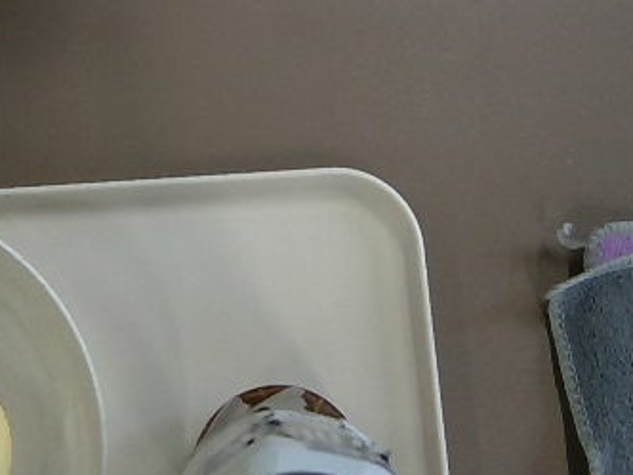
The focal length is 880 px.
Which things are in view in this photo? In view are a tray, part of a round dish, a whitish object with a brown edge, and some folded cloths, all on a flat surface.
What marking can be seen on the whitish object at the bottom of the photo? It has small dark specks scattered over it.
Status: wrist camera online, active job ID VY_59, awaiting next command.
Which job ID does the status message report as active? The active job ID is VY_59.
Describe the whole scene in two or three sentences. A cream-coloured tray with a rounded corner sits on a plain brown surface, with part of a pale round dish at its left side. A whitish object with dark specks and a brown edge pokes in at the bottom of the view. On the right there are folded cloths, one grey-blue and one with a bit of purple.
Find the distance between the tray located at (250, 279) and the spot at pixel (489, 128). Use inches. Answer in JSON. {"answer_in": 4.7}
